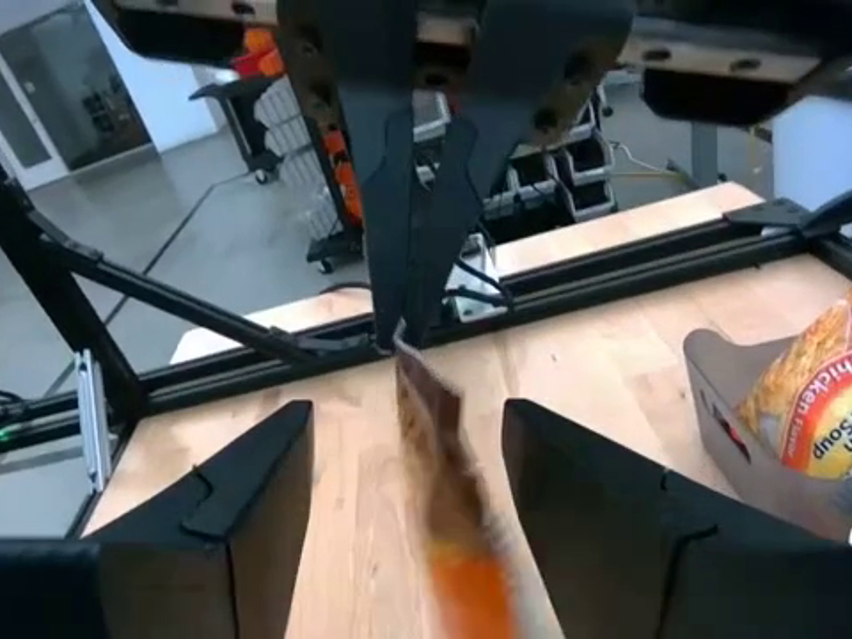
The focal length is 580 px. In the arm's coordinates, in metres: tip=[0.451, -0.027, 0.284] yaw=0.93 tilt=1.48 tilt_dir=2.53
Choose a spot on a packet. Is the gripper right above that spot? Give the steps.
Packet: at (828, 409)
Where the gripper would land: below the image
Gap right in the image: about 0.206 m
Gap up in the image: about 0.175 m
Image right, in the arm's axes = (cos(yaw), sin(yaw)) = (cos(0.93), sin(0.93)) = (0.598, 0.802)
Image up, in the arm's axes = (-sin(yaw), cos(yaw)) = (-0.802, 0.598)
Move = gap right * image right + gap up * image up = 0.206 * (0.598, 0.802) + 0.175 * (-0.802, 0.598) = (-0.017, 0.270) m
Target = tip + move = (0.451, -0.027) + (-0.017, 0.270) = (0.434, 0.243) m
Length of the move = sqrt((-0.017)^2 + 0.270^2) = 0.271 m
Lined up (within 0.02 m)? 0.271 >= 0.02, so no
